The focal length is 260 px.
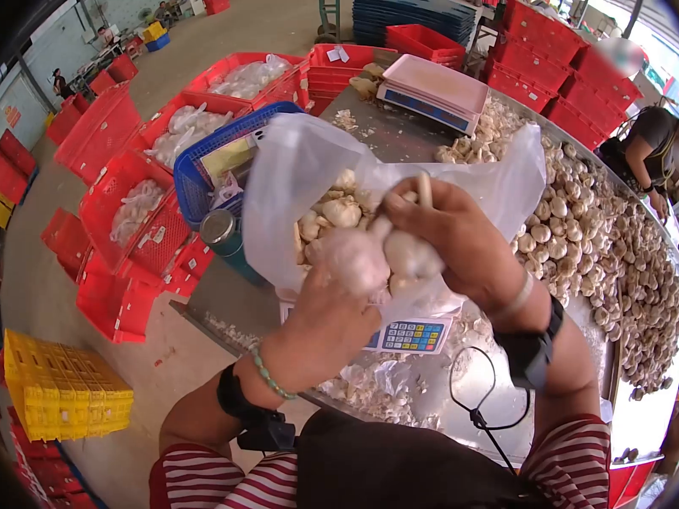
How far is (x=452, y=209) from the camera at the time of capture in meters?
0.183

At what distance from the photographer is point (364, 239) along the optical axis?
0.620ft

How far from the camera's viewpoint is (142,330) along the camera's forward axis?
1.294 meters

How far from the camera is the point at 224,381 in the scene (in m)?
0.219

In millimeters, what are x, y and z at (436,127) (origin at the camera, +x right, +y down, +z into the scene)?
(319, -422, 745)

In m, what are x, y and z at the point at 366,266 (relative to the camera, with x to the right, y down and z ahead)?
(0.020, 0.009, 0.185)

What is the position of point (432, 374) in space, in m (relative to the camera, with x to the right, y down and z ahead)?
(0.200, 0.261, 0.497)

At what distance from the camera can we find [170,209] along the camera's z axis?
2.781 ft

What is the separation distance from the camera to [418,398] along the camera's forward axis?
1.592ft

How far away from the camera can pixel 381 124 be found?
0.755 m

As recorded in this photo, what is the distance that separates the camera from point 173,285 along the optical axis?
3.289 ft

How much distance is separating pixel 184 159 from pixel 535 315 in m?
0.684

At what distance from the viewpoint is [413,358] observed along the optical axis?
51.9cm
